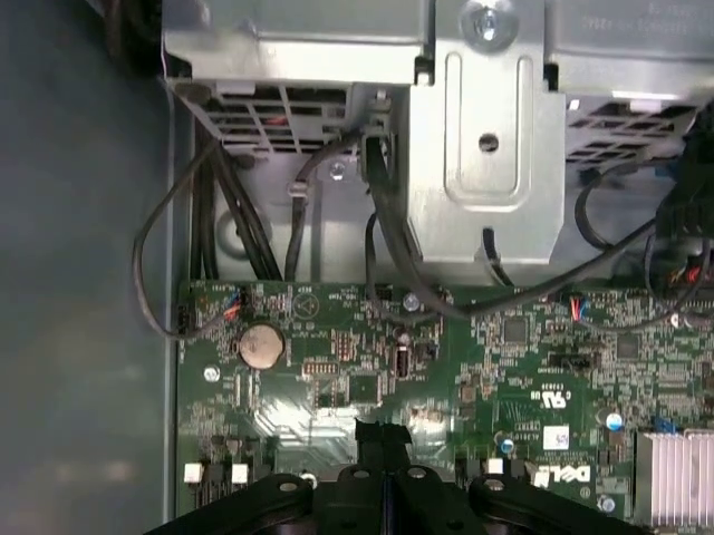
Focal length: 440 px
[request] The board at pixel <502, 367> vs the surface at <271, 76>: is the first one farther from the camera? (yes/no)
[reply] yes
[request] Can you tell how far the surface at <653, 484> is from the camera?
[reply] 214 mm
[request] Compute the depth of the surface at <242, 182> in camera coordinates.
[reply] 231 mm
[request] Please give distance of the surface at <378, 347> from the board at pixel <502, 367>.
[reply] 63 mm
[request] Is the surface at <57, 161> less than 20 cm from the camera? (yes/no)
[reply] yes
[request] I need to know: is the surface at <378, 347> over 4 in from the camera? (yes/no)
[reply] yes
